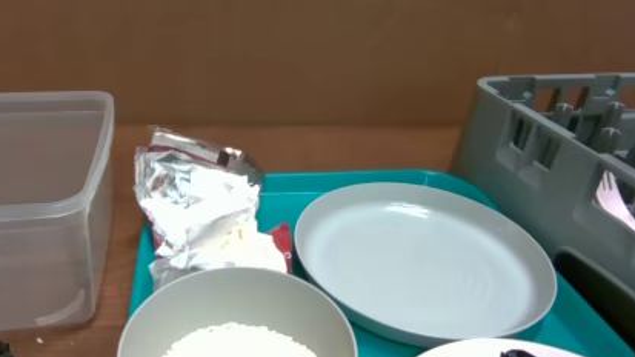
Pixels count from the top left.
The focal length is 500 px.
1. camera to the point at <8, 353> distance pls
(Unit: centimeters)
8.6 centimeters
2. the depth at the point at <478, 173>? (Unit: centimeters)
49.0 centimeters
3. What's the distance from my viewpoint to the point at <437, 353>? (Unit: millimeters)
299 millimeters
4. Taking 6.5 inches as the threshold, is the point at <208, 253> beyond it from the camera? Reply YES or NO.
YES
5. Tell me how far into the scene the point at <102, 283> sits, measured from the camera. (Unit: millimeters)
341 millimeters
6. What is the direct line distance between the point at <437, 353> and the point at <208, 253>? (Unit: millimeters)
151 millimeters
